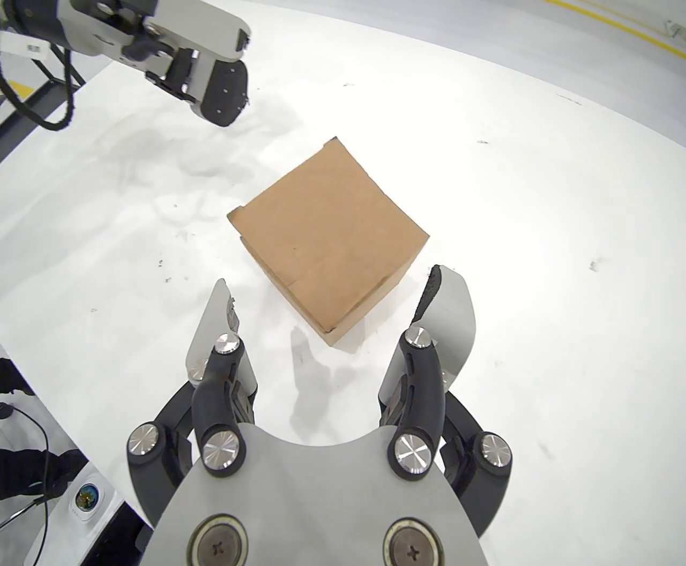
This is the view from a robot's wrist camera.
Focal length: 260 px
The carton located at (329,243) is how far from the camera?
It's roughly 0.138m from the lens.
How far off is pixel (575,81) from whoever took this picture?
That's 1.208m.
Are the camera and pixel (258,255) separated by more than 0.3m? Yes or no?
no
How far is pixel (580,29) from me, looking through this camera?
I'd estimate 1.369m.
